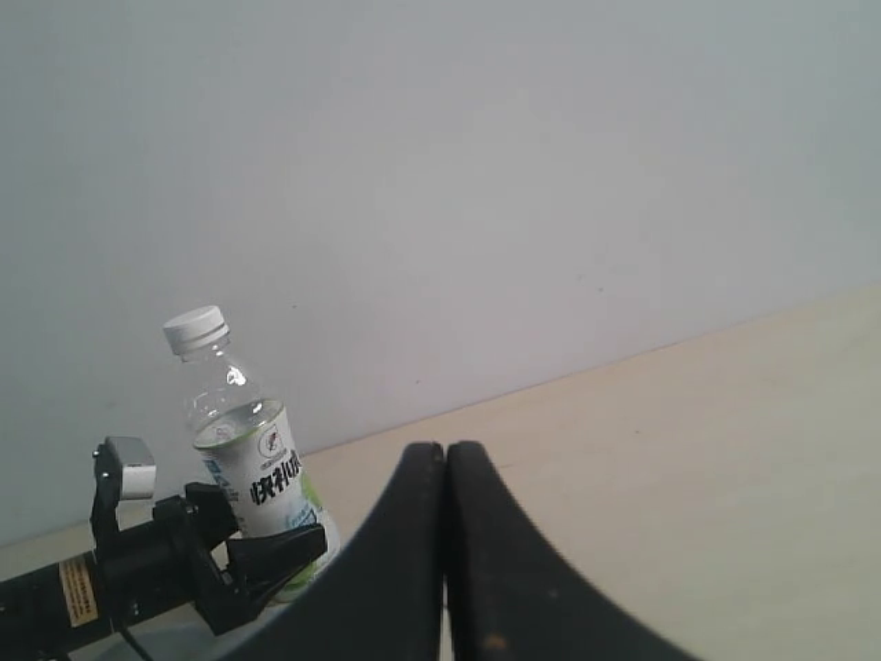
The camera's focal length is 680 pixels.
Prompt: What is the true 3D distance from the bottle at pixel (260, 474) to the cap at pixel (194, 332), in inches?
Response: Somewhere around 4.2 in.

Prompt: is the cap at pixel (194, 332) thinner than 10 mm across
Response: No.

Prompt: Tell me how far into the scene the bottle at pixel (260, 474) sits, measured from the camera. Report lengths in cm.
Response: About 46.7 cm.

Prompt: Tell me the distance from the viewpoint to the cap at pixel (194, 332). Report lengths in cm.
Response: I'd say 44.7 cm.

